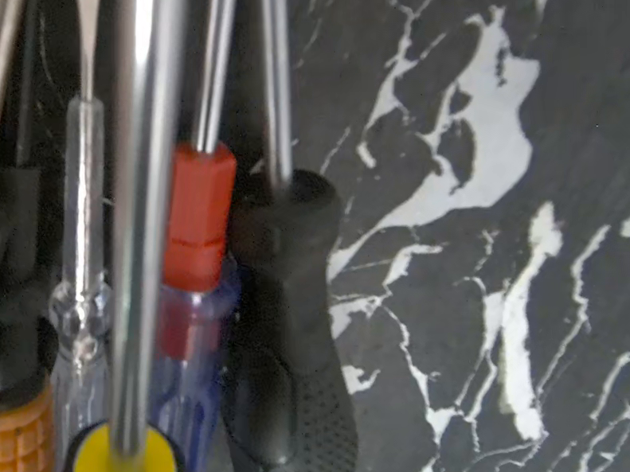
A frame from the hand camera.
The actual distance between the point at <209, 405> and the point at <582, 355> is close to 11.0 cm.
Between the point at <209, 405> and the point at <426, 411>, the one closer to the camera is the point at <209, 405>.
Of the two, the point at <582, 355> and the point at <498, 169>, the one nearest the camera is the point at <498, 169>.
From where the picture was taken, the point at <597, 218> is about 15.3 cm away.
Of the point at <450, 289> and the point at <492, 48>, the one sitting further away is the point at <450, 289>.
